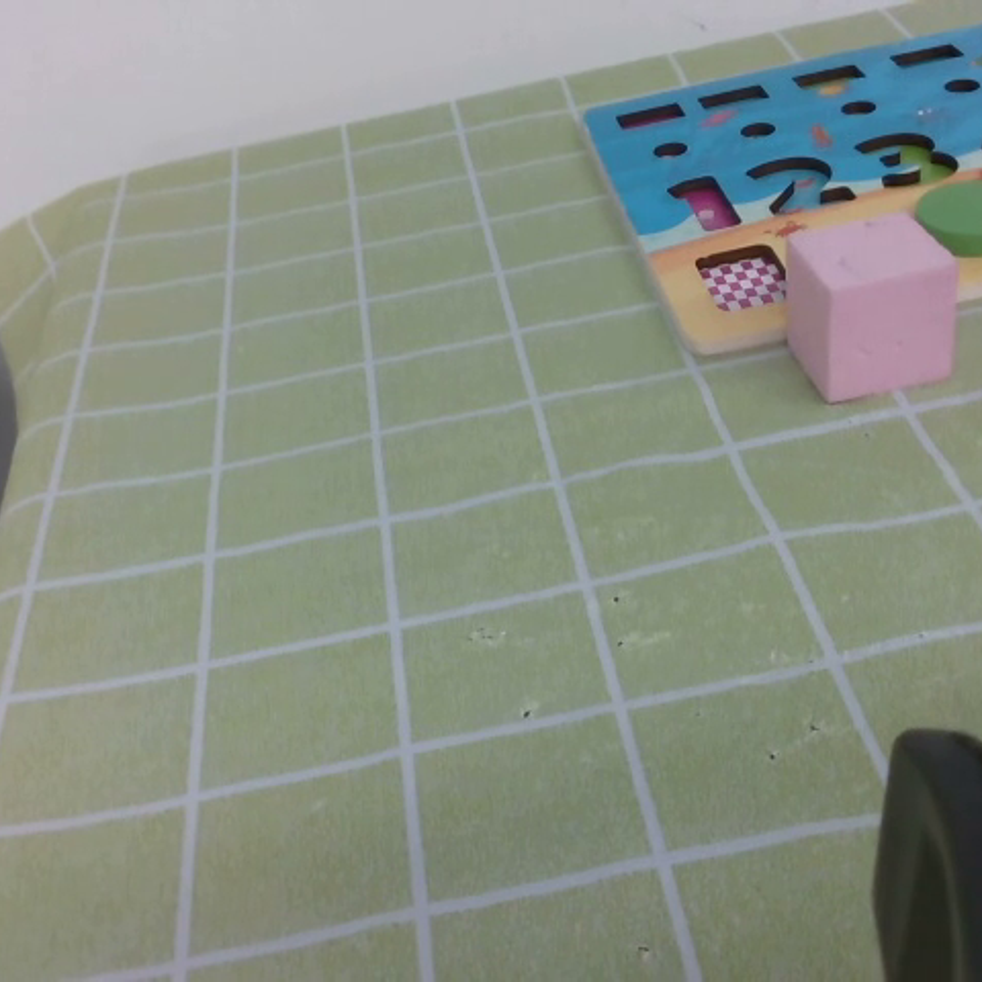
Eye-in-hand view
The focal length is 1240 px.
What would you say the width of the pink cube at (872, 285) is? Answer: About 4.7 centimetres.
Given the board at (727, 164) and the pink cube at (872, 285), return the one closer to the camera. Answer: The pink cube.
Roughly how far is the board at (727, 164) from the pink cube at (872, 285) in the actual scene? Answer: About 14.9 centimetres.
